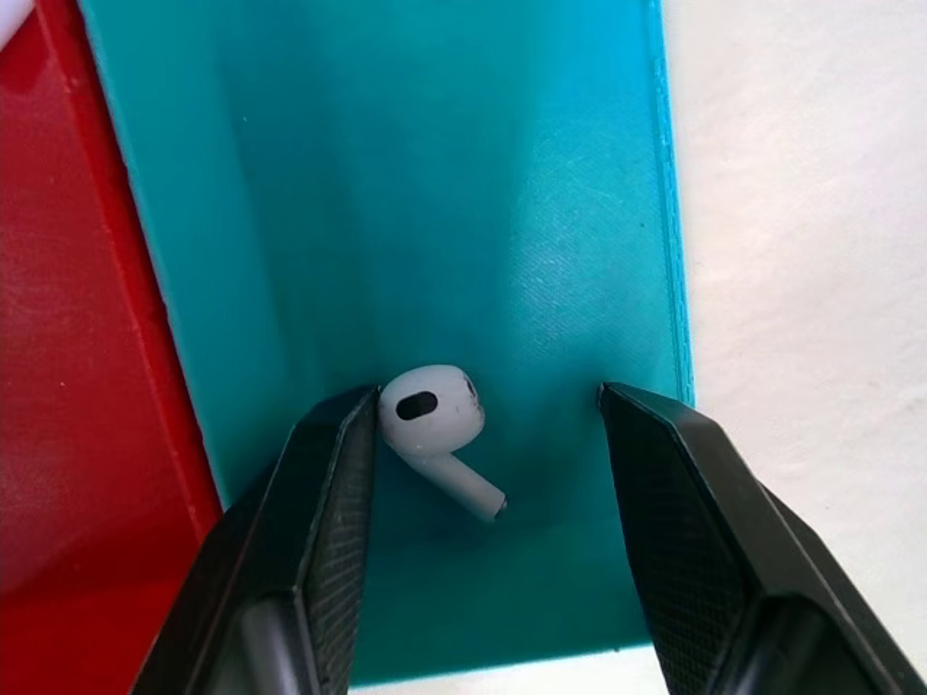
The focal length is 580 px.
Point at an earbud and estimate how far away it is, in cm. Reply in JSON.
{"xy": [432, 416], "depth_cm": 9.4}
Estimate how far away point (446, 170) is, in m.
0.095
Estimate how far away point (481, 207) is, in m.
0.096
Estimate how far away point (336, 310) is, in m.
0.099
